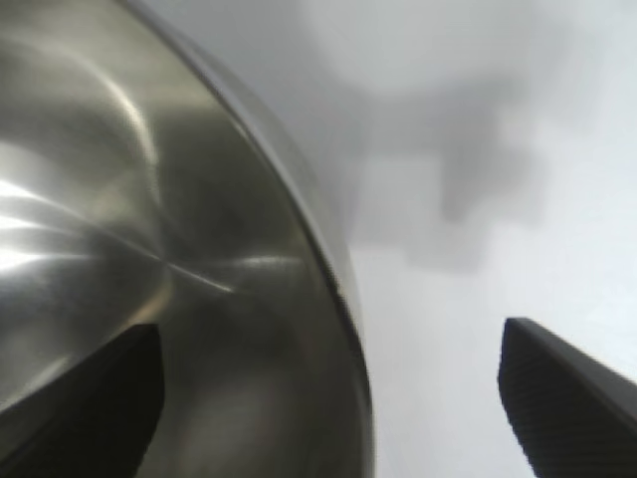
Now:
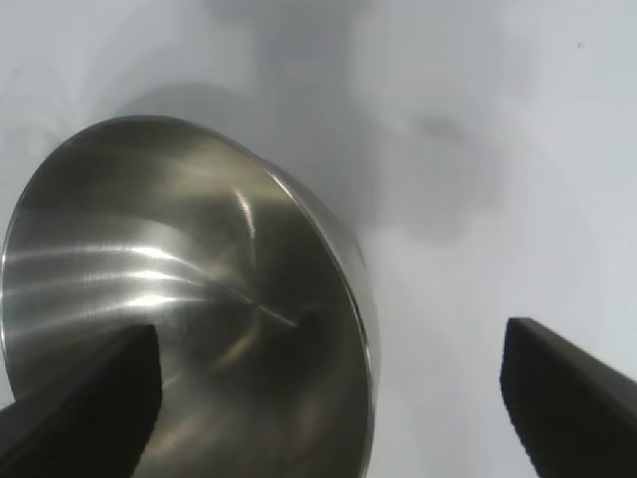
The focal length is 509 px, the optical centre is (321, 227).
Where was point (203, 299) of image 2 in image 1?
[83, 255]
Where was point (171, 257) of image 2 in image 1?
[27, 194]
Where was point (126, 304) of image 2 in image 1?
out of view
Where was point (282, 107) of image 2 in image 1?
out of view
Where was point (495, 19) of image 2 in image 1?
out of view
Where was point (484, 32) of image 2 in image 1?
out of view
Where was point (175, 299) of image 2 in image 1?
[40, 256]
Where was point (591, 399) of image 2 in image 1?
on the gripper
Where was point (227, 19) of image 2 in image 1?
out of view
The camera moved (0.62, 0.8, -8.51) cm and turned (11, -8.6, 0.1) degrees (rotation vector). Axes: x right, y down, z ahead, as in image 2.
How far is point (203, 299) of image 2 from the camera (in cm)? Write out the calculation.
Same point in image 1: (83, 255)
Lens distortion: small
With the camera's turn undone = (83, 255) rotated by (-11, 8.6, -0.1) degrees = (166, 351)
Parallax in y = 351 - 299 = 52 px
Pixels from centre = 351 - 227 = 124 px
Depth = (focal length × move down - pixels from centre × move ahead) / parallax = (509 × 0.8 - 124 × (-8.51)) / 52 = (407.2 - (-1055.24)) / 52 = 1462.44 / 52 = 28.1 cm
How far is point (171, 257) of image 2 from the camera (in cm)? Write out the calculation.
Same point in image 1: (27, 194)
Lens distortion: small
With the camera's turn undone = (27, 194) rotated by (-11, 8.6, -0.1) degrees = (120, 292)
Parallax in x = 120 - 171 = -51 px
Pixels from centre = 120 - 321 = -201 px
Depth = (focal length × move right - pixels from centre × move ahead) / parallax = (509 × 0.62 - (-201) × (-8.51)) / (-51) = (315.58 - 1710.51) / (-51) = -1394.93 / (-51) = 27.4 cm
